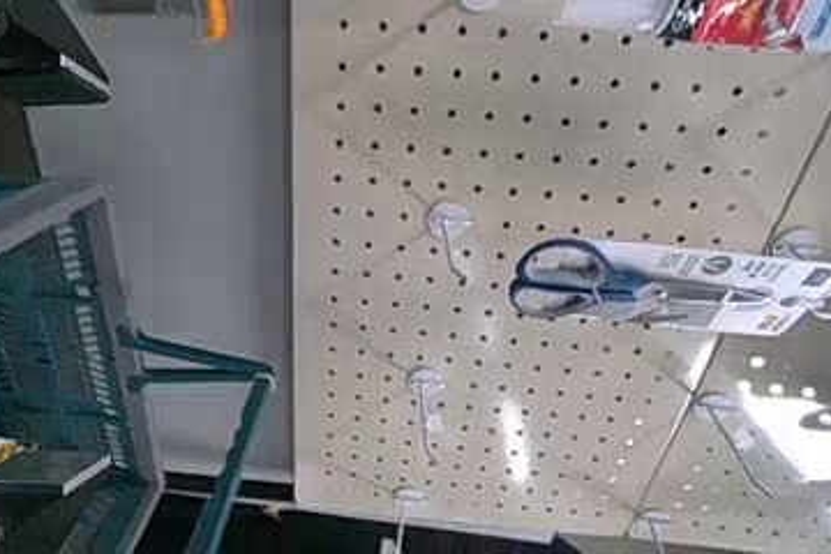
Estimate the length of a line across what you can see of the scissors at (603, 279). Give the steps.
True size ~ 14.4 cm
Edge pixels: (518, 276), (733, 286)
Apparent size = sqrt((733 - 518)**2 + (286 - 276)**2) = 215 px
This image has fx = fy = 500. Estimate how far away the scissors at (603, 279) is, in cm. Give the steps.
Depth = focal length * true size / apparent size = 500 * 14.4 / 215 = 33.5 cm
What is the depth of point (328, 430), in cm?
55.3
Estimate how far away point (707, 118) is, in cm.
37.1
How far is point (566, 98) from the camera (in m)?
0.38
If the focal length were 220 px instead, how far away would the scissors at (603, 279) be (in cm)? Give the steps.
Depth = focal length * true size / apparent size = 220 * 14.4 / 215 = 14.7 cm
